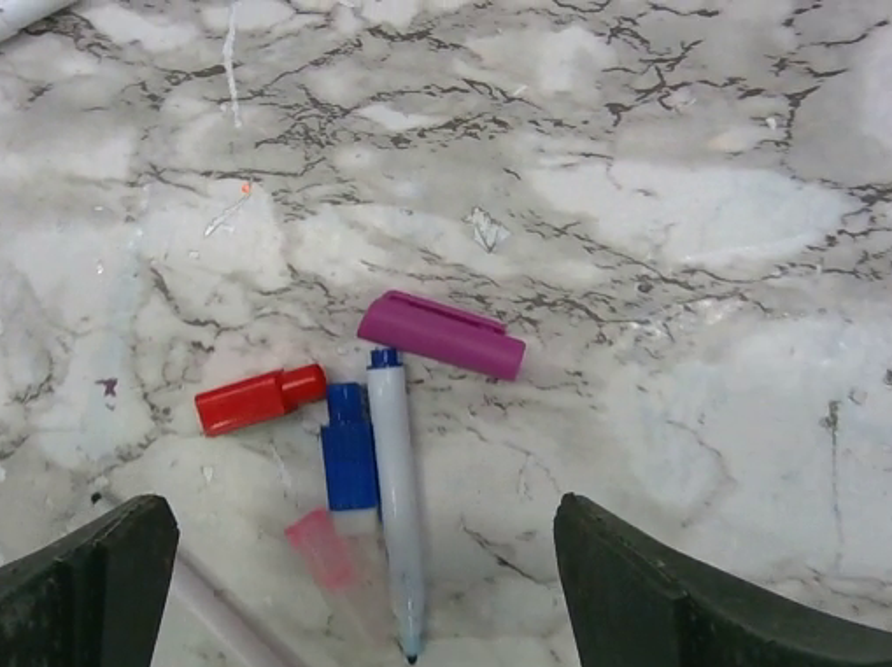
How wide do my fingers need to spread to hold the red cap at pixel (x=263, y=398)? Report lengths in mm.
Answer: roughly 11 mm
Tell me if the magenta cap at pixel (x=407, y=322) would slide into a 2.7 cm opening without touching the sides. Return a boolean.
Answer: true
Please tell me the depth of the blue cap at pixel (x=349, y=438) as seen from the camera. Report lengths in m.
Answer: Depth: 0.18 m.
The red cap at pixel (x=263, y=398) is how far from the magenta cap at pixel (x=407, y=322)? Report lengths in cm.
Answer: Close to 4 cm.
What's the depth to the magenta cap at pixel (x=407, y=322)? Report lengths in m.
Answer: I'd say 0.17 m.
